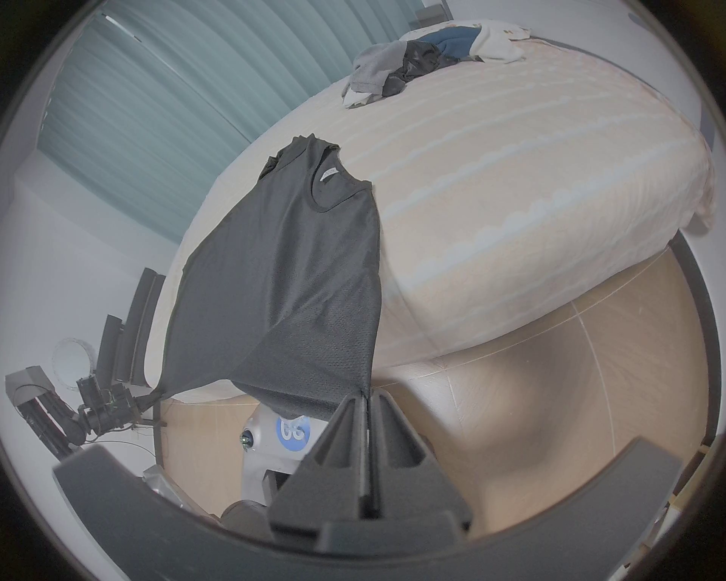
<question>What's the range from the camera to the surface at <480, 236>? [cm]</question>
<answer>Approximately 14.2 cm.</answer>
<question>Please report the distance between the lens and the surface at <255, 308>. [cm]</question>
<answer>Approximately 22.8 cm.</answer>
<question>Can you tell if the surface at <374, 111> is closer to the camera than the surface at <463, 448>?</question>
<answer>Yes.</answer>
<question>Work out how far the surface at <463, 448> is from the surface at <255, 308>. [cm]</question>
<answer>Approximately 55.9 cm.</answer>
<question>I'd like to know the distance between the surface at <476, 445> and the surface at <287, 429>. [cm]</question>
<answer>Approximately 44.6 cm.</answer>
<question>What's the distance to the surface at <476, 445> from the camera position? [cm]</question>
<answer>Approximately 36.7 cm.</answer>
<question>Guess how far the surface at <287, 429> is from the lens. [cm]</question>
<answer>Approximately 32.7 cm.</answer>
